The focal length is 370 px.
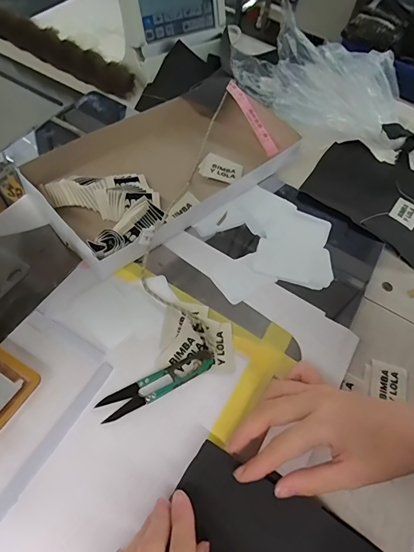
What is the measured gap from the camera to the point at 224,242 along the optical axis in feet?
1.385

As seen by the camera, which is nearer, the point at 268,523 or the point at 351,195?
the point at 268,523

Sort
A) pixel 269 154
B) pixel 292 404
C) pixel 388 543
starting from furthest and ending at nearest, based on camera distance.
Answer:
pixel 269 154, pixel 388 543, pixel 292 404

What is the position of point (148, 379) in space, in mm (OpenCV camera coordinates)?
(-52, 91, 328)

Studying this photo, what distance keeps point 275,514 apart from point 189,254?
250mm

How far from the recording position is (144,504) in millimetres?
283

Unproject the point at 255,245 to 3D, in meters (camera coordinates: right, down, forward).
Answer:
(0.054, -0.034, 0.422)

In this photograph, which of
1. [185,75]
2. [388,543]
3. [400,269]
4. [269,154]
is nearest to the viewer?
[388,543]

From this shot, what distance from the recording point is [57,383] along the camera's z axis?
0.322 meters

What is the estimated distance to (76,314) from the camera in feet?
1.165

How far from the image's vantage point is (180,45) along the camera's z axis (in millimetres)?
553

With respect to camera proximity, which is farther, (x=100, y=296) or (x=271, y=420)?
(x=100, y=296)

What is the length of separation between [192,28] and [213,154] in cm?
22.4

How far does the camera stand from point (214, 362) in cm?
34.6

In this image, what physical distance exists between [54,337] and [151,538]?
18.6 cm

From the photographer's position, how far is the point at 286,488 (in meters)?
0.265

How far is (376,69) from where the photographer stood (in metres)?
0.485

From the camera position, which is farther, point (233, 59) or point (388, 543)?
point (233, 59)

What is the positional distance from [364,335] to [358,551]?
19.0 centimetres

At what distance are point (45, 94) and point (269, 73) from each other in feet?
1.059

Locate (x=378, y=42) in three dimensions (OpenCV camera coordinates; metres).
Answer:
(0.782, -1.062, 1.716)

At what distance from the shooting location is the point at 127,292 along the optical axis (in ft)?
1.221

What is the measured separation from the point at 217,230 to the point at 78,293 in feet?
0.547
